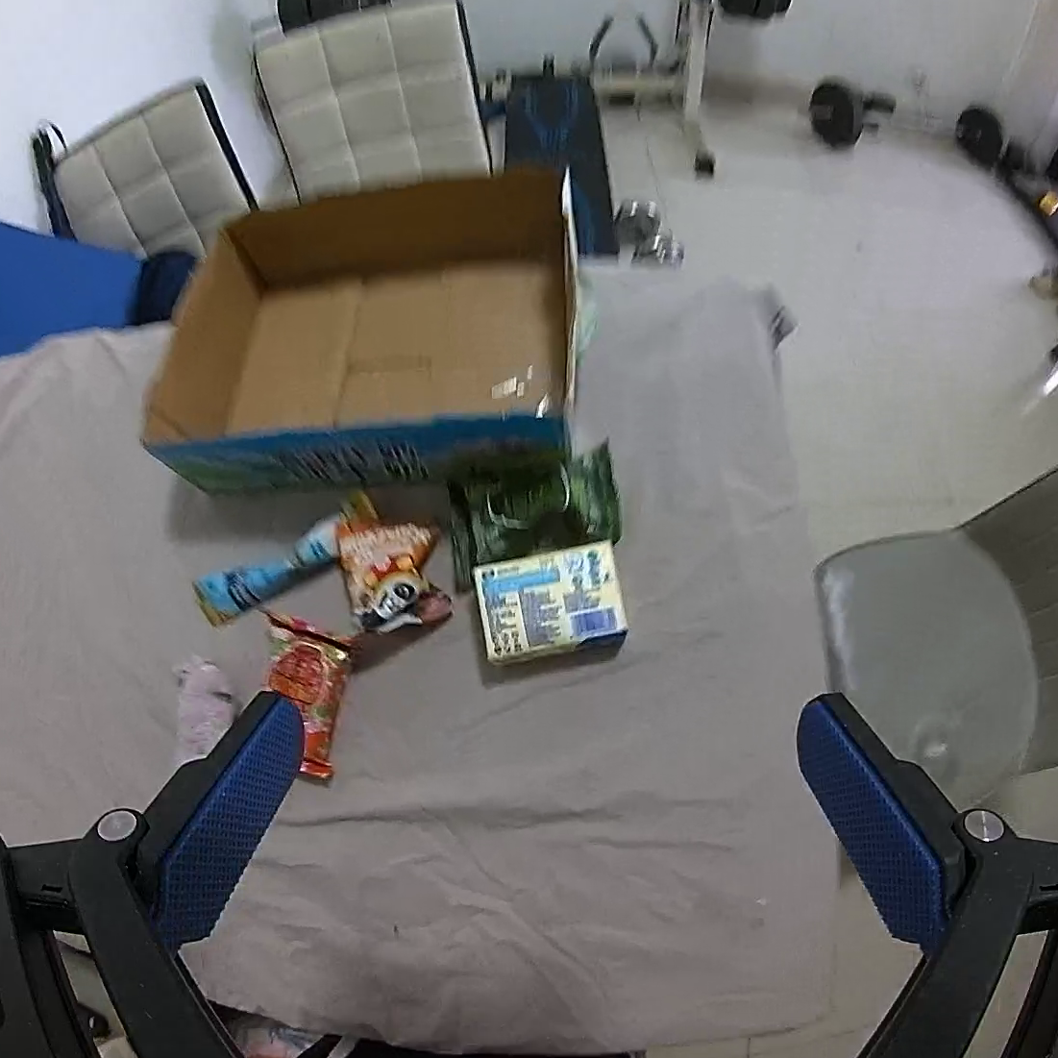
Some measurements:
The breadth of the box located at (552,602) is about 0.089 m.
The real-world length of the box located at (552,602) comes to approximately 0.125 m.
